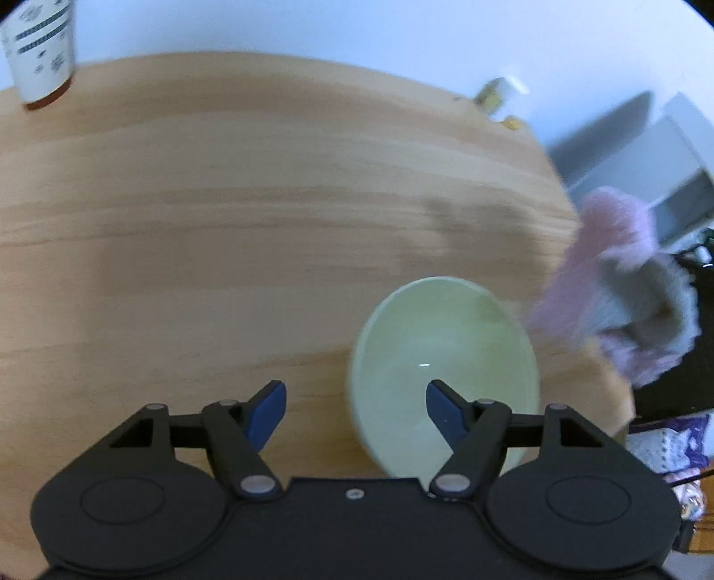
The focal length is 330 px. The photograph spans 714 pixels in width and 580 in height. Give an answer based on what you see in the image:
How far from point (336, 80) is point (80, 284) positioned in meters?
0.312

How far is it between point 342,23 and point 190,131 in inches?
8.13

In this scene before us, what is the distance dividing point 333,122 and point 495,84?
278 mm

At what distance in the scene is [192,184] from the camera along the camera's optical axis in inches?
8.21

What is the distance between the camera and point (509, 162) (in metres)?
0.368

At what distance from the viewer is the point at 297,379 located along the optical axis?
191mm

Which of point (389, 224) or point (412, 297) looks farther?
point (389, 224)

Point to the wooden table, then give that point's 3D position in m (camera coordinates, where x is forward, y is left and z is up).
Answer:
[223, 223], at (0.208, 0.089, 0.051)

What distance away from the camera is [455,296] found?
0.171m

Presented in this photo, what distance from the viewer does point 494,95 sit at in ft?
1.259

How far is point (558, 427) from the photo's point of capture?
0.073 meters

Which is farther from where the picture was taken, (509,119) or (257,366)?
(509,119)

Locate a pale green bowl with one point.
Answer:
[444,375]

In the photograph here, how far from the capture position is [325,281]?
22.0 centimetres

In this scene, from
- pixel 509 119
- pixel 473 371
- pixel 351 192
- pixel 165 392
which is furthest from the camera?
pixel 509 119

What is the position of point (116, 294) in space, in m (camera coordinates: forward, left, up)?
(0.166, 0.147, 0.004)

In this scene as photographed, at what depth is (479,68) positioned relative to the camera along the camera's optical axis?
1.142 feet

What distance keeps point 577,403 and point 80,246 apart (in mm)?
438

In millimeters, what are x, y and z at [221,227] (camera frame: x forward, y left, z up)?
(207, 90, 48)
